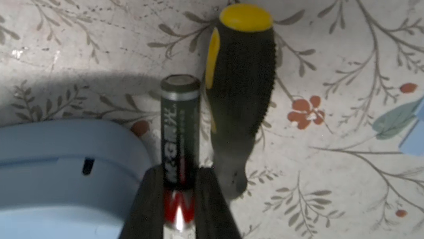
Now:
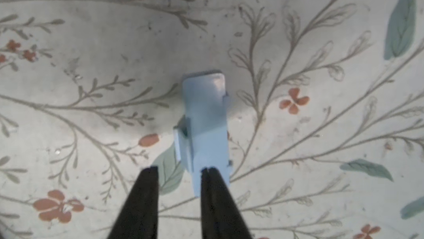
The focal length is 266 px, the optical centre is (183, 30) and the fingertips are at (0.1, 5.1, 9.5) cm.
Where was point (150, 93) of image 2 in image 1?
out of view
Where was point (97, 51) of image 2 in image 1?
out of view
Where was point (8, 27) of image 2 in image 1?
out of view
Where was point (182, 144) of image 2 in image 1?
out of view
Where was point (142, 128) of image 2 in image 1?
[412, 75]
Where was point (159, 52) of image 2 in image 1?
out of view
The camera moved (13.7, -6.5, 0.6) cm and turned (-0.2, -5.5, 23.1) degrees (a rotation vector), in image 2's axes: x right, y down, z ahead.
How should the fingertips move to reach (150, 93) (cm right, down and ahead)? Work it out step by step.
Same point in image 1: out of view, so can't triangulate
Estimated depth ≈ 10.4 cm
Right of the camera ≈ -1.3 cm
Down from the camera ≈ 2.3 cm
Offset = (right, down, depth) - fingertips = (-1.3, 2.3, 10.4) - (0.1, 5.1, 9.5) = (-1.4, -2.8, 0.9) cm
Would closing now pinch that exact spot? no
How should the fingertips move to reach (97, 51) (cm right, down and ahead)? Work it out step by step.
Same point in image 1: out of view, so can't triangulate
Estimated depth ≈ 9.6 cm
Right of the camera = (x - centre x) * depth / focal length = (97 - 183) * 9.6 / 266 = -3.1 cm
Down from the camera = (y - centre y) * depth / focal length = (51 - 30) * 9.6 / 266 = 0.8 cm
Offset = (right, down, depth) - fingertips = (-3.1, 0.8, 9.6) - (0.1, 5.1, 9.5) = (-3.2, -4.3, 0.1) cm
Would closing now pinch that exact spot? no
